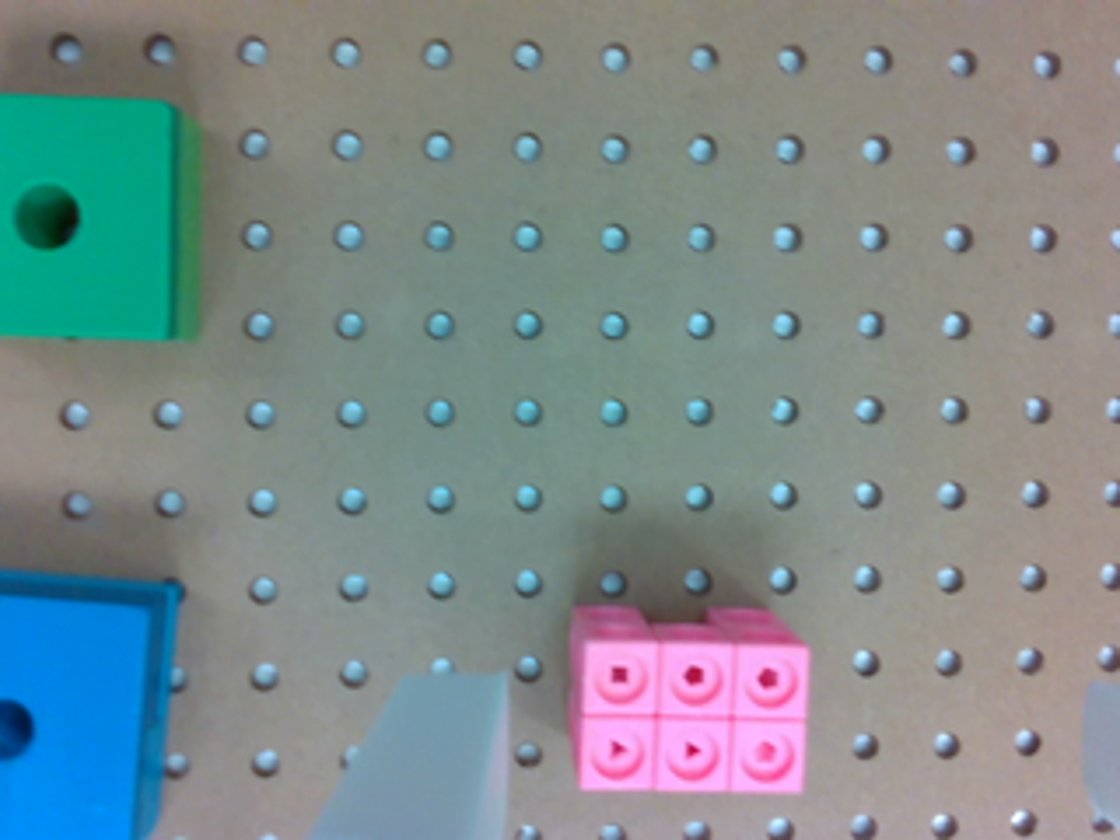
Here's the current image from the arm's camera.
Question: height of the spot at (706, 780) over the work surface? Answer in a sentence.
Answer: It's 1.5 inches up.

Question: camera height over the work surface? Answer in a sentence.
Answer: The camera is at 12.3 inches.

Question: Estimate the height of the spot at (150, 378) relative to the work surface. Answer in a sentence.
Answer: It's 0.0 inches up.

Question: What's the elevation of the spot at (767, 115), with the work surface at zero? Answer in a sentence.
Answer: It's 0.0 inches up.

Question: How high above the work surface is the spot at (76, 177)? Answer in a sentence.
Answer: Its height is 1.2 inches.

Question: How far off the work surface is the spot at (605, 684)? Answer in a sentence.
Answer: Its height is 1.5 inches.

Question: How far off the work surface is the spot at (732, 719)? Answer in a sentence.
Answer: It's 1.5 inches up.

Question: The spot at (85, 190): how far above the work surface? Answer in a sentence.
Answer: Its height is 1.2 inches.

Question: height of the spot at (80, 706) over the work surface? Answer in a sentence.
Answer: It's 1.1 inches up.

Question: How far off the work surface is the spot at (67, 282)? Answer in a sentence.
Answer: It's 1.2 inches up.

